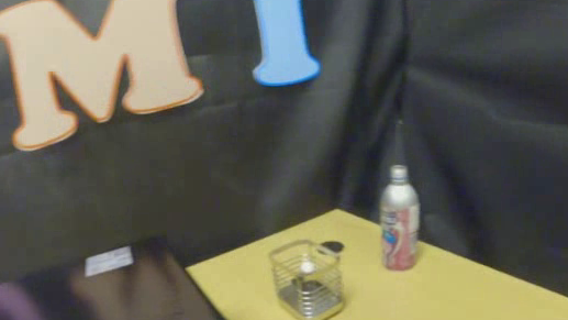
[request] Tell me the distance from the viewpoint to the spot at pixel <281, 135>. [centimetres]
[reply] In this image, the depth of the spot at pixel <281, 135> is roughly 77.2 cm.
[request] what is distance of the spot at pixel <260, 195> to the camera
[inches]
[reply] Relative to the camera, the spot at pixel <260, 195> sits at a depth of 30.2 in.
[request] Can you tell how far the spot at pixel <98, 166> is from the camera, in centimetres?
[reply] The camera is separated from the spot at pixel <98, 166> by 57.5 cm.
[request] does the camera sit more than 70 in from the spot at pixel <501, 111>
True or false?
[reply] False
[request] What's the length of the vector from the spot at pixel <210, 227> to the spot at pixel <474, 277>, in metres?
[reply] The straight-line distance between the spot at pixel <210, 227> and the spot at pixel <474, 277> is 0.510 m.
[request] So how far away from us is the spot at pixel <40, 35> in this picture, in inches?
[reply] From the viewpoint of this photo, the spot at pixel <40, 35> is 18.7 in away.
